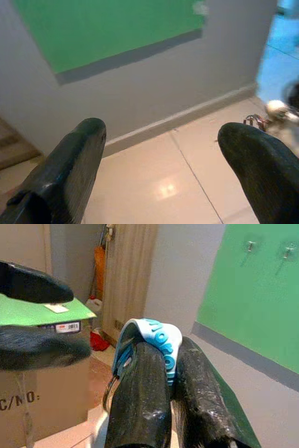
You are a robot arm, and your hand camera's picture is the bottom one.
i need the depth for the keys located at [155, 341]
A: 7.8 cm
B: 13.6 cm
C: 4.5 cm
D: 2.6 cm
A
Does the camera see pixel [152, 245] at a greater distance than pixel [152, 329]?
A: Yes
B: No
A
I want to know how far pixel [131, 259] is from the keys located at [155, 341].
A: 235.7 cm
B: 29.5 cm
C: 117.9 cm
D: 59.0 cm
C
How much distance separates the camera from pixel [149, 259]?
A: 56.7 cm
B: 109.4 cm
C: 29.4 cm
B
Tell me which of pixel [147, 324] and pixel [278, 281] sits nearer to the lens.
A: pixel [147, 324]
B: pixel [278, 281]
A
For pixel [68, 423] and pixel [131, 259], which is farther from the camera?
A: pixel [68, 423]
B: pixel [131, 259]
B
